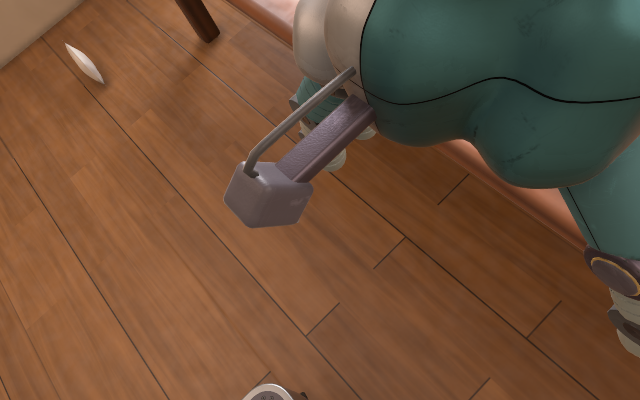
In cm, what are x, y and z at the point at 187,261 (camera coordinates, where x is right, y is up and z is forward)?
(-38.0, -17.7, 148.6)

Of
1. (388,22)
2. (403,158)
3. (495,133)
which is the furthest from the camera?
(403,158)

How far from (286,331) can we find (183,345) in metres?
0.288

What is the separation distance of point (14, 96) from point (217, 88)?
0.906 metres

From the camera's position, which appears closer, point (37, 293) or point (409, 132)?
point (409, 132)

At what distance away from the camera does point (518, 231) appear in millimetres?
1266

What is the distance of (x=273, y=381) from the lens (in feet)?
4.147

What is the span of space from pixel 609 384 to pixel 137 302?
119.0cm

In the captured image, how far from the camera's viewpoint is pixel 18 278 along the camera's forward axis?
162.6cm

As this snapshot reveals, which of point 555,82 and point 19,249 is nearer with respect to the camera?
point 555,82

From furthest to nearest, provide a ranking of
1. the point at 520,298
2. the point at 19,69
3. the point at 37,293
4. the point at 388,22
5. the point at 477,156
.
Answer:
the point at 19,69 > the point at 37,293 > the point at 520,298 > the point at 477,156 > the point at 388,22

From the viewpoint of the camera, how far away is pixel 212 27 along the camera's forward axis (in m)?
1.834

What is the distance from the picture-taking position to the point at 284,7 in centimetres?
74.8

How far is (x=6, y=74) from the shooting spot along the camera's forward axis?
2128mm

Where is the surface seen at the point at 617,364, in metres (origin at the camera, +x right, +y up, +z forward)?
(0.623, -0.345, 1.085)

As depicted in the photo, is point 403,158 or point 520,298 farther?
point 403,158

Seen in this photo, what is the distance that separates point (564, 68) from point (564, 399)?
1129mm

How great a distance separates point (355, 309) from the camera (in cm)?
128.9

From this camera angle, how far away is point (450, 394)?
3.756ft

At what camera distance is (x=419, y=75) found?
15.7cm

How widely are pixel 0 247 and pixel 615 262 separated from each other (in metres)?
1.899

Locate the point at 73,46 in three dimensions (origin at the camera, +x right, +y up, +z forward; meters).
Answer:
(-0.996, 0.620, 2.091)

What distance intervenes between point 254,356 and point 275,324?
9.4 cm
